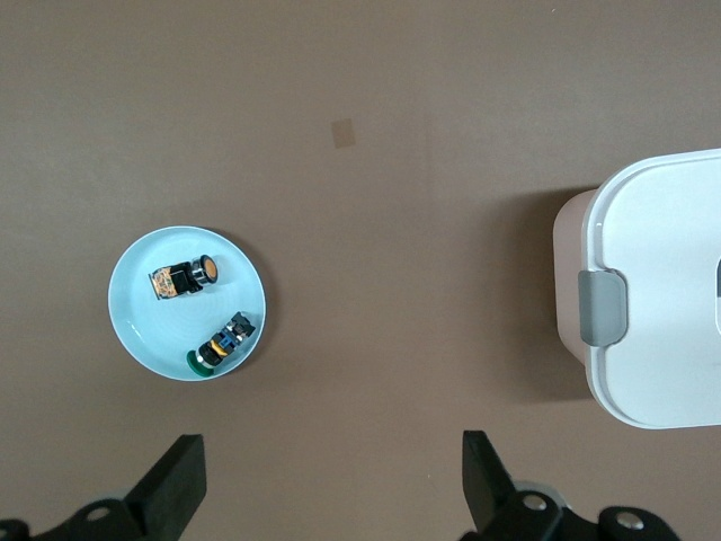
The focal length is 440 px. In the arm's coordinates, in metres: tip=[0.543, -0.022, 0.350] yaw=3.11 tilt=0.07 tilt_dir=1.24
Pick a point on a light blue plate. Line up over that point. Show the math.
Light blue plate: pixel (159, 331)
Spot straight below the gripper: (361, 280)
Offset right in the picture ≈ -0.250 m
Offset up in the picture ≈ -0.062 m
Picture right, in the arm's axes = (cos(yaw), sin(yaw)) = (cos(3.11), sin(3.11)) = (-1.000, 0.032)
Picture up, in the arm's axes = (-sin(yaw), cos(yaw)) = (-0.032, -1.000)
Move = offset right × picture right + offset up × picture up = -0.250 × (-1.000, 0.032) + (-0.062) × (-0.032, -1.000) = (0.252, 0.054) m
New position = tip + move = (0.543, -0.022) + (0.252, 0.054) = (0.795, 0.032) m
Distance to move = √(0.252² + 0.054²) = 0.258 m
Lined up already (within 0.02 m)? 0.258 ≥ 0.02, so no
